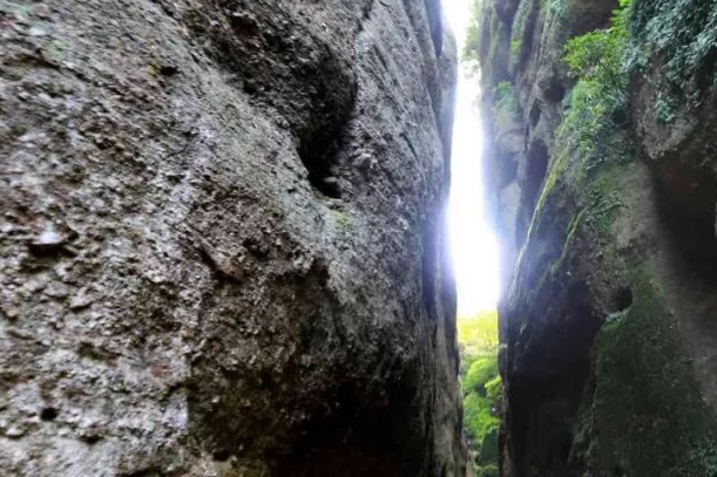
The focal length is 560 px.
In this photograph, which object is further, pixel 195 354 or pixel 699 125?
pixel 699 125

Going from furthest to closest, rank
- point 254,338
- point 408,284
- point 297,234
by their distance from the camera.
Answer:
point 408,284
point 297,234
point 254,338

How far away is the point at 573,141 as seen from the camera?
13.6 m

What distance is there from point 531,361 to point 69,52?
12.5 m

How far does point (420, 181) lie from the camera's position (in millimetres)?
9841

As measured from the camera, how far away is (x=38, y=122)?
350 cm

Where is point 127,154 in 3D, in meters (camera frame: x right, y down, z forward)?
(-1.61, -0.57, 3.94)

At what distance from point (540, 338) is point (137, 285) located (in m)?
11.5

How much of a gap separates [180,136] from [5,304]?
193 centimetres

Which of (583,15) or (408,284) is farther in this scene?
(583,15)

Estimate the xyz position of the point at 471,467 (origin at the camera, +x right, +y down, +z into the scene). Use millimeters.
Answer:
(5650, 11622, 27552)

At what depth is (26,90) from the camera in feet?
11.5

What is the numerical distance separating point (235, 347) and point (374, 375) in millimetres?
2931

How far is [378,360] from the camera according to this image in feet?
22.7

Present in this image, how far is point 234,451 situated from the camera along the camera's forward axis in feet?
13.8

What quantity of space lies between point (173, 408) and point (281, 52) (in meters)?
4.07

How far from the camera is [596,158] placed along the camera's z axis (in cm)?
1231

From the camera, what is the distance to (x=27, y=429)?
2787 mm

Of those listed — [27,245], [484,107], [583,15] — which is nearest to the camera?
[27,245]

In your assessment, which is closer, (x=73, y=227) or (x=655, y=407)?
(x=73, y=227)

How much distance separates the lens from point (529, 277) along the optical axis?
50.2 feet

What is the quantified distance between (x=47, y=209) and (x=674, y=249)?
10082mm

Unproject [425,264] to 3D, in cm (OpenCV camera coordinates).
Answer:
(129, 56, 1114)
